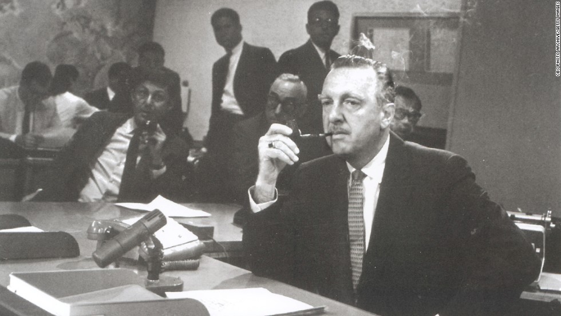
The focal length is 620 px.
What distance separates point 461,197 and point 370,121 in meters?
0.39

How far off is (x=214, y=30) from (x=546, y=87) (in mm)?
1752

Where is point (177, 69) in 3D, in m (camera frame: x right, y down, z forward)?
(-0.57, -0.49, 3.41)

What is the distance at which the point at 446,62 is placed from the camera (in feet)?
9.71

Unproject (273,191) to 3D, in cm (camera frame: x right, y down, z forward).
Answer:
(-2, 10, 186)

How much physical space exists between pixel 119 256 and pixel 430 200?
103 cm

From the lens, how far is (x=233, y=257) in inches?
94.2

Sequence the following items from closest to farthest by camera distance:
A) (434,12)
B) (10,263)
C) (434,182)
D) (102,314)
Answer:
(102,314), (10,263), (434,182), (434,12)

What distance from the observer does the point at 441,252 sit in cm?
203

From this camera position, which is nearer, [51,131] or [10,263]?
[10,263]

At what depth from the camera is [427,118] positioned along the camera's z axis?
2.99m

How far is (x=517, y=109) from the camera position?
2.76 metres

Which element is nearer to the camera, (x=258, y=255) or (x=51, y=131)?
(x=258, y=255)

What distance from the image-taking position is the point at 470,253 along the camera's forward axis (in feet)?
6.60

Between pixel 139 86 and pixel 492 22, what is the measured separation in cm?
181

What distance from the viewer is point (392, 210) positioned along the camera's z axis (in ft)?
6.51

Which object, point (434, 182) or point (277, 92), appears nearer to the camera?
point (434, 182)

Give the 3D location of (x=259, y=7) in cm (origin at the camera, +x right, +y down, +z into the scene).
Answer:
(-11, -83, 339)

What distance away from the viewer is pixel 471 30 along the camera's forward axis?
114 inches

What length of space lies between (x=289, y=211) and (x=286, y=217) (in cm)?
4

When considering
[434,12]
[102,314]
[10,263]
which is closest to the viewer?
[102,314]

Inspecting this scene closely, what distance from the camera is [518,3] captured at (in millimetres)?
2758

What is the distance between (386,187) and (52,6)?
200 centimetres
